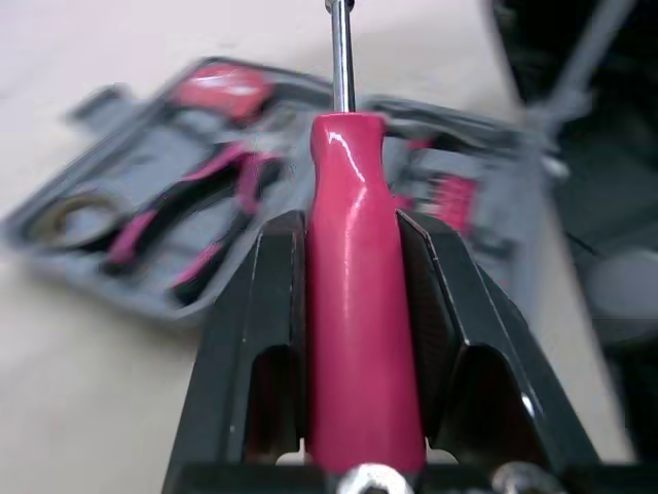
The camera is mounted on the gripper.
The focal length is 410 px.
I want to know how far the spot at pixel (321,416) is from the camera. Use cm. The spot at pixel (321,416) sits about 6.5cm away.
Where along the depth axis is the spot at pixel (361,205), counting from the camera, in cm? It's about 8.4cm away.
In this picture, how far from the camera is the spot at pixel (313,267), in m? 0.079m from the camera.
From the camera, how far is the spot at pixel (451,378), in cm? Estimated at 6.0cm.
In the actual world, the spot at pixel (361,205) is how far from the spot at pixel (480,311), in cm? Roughly 3.4cm.
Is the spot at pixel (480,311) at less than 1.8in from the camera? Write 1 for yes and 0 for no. 0
